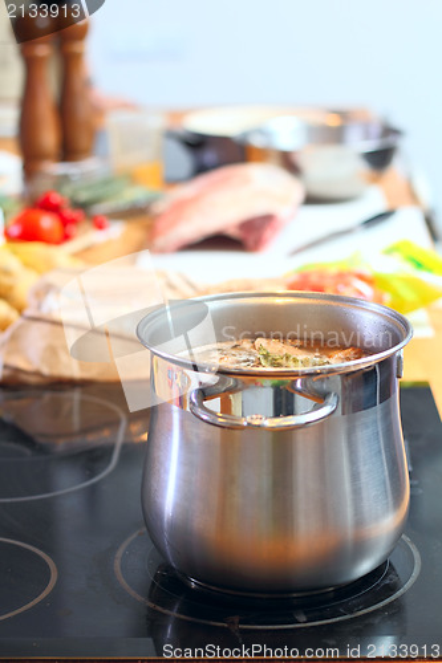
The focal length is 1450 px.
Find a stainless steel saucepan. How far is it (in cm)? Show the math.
Position in the image: (276, 444)
Opposite edges: (271, 593), (282, 293)
Size in the image = √((282 − 271)² + (593 − 293)²) = 300 px
Physical size ≈ 22.5 cm
Distance from the camera = focal length × physical size / size in the image = 1450 × 22.5 / 300 = 108.8 cm
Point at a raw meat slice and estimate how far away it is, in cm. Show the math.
Position in the image: (228, 207)
Opposite edges: (153, 226), (303, 188)
Size in the image = √((303 − 153)² + (226 − 188)²) = 155 px
Physical size ≈ 19.4 cm
Distance from the camera = focal length × physical size / size in the image = 1450 × 19.4 / 155 = 181.5 cm
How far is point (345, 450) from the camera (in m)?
1.086
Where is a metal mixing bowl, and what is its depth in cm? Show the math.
Position in the image: (325, 150)
Opposite edges: (236, 139), (393, 157)
Size in the image = √((393 − 236)² + (157 − 139)²) = 158 px
Physical size ≈ 21.4 cm
Distance from the camera = focal length × physical size / size in the image = 1450 × 21.4 / 158 = 196.4 cm
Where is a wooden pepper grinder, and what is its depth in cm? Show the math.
Position in the image: (39, 109)
Opposite edges: (28, 180), (29, 19)
Size in the image = √((29 − 28)² + (180 − 19)²) = 161 px
Physical size ≈ 21.9 cm
Distance from the camera = focal length × physical size / size in the image = 1450 × 21.9 / 161 = 197.2 cm
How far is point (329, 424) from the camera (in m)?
1.080
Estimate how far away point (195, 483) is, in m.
1.090
